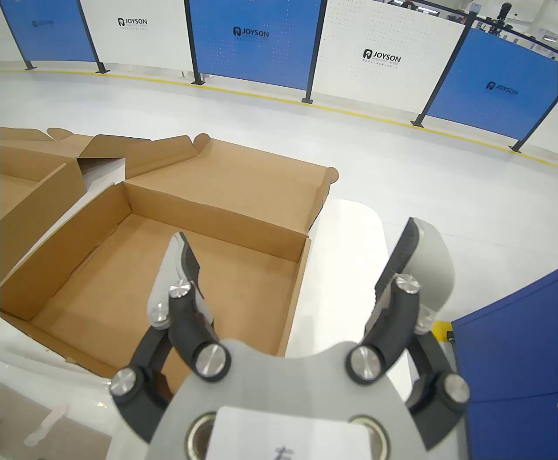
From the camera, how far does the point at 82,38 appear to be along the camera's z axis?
236.5 centimetres

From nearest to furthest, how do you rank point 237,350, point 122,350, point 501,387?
1. point 237,350
2. point 122,350
3. point 501,387

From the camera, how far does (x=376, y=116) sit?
275.9 centimetres

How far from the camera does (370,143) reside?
223.8cm

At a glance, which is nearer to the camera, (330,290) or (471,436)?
(330,290)

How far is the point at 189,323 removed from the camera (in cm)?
7.1

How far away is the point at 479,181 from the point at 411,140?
0.815 meters

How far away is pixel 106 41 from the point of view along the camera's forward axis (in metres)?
2.407

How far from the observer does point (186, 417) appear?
47 millimetres

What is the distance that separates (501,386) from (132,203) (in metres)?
1.082

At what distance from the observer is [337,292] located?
32.6 centimetres

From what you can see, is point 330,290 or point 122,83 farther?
point 122,83

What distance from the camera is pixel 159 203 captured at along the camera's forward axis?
33.3cm

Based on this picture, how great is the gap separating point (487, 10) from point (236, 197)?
11.139 feet

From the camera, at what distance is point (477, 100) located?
2369 millimetres

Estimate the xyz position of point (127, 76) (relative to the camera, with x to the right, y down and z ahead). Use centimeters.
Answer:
(-224.6, -200.5, 266.0)

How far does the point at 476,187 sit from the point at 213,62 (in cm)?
329.2

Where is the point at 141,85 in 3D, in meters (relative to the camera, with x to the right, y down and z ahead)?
(-1.887, -1.735, 2.495)

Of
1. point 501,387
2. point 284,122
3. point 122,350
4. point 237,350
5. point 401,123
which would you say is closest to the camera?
point 237,350

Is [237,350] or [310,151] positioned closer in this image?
[237,350]

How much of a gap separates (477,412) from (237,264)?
94.7cm

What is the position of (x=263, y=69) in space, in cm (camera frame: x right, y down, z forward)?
(-31.2, -190.9, 256.3)

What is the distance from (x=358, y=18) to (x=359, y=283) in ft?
9.290
